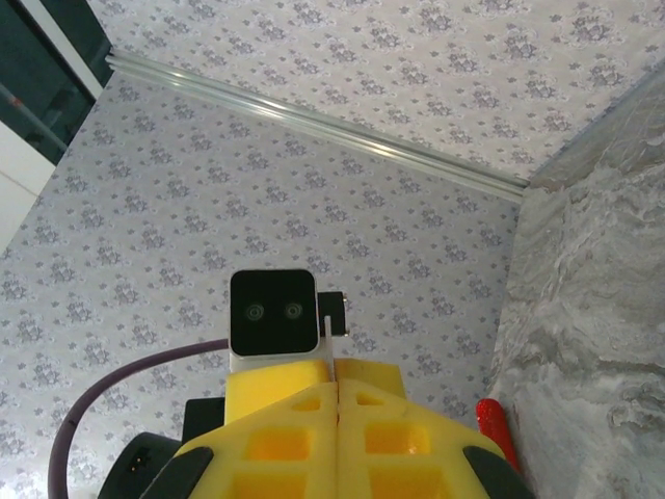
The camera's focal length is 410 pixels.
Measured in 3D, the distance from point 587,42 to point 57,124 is two hundred eighty-three centimetres.
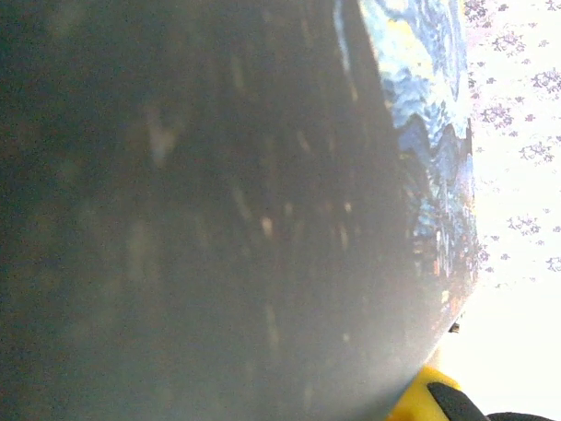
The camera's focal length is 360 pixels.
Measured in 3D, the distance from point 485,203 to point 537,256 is twelve centimetres.
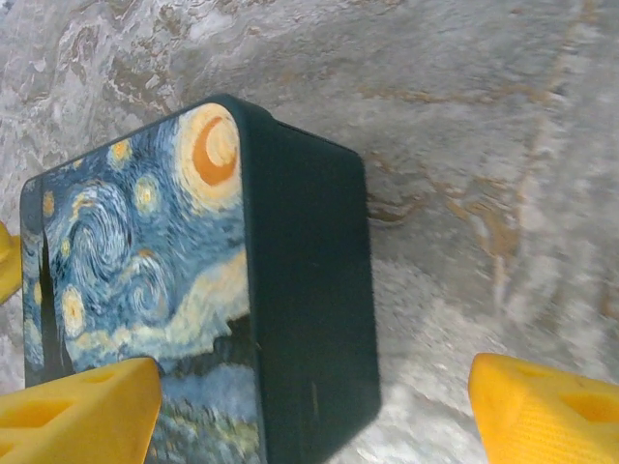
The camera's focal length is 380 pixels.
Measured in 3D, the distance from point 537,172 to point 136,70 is twenty-seven centimetres.
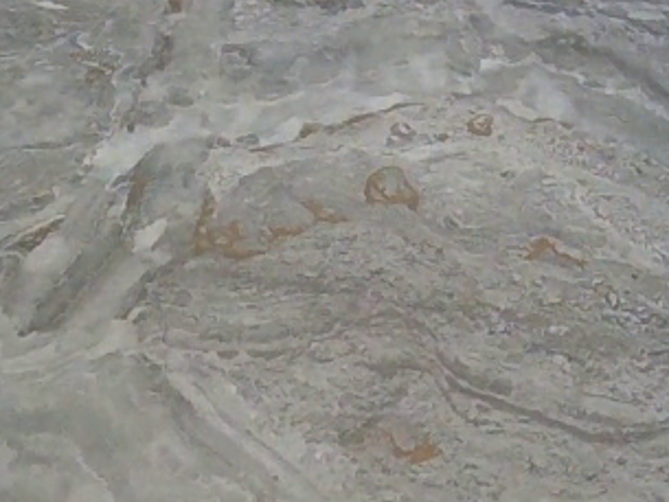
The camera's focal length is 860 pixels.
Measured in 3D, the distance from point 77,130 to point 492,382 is thirteen centimetres.
